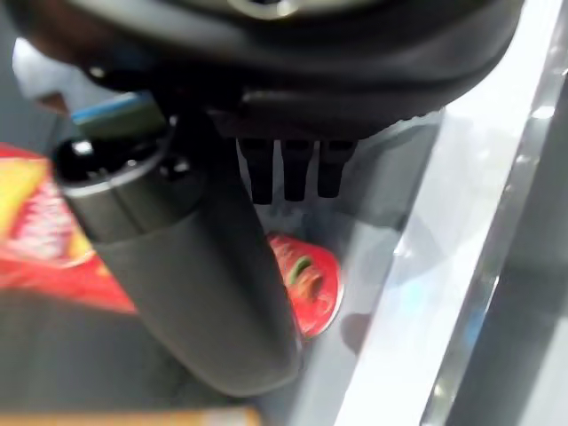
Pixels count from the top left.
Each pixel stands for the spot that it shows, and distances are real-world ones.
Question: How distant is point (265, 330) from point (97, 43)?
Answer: 68 millimeters

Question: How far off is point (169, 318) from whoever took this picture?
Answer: 62 millimeters

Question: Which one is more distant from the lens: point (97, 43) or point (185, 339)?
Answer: point (185, 339)

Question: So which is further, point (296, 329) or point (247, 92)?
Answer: point (296, 329)

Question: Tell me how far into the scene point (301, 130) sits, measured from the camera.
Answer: 64 millimeters

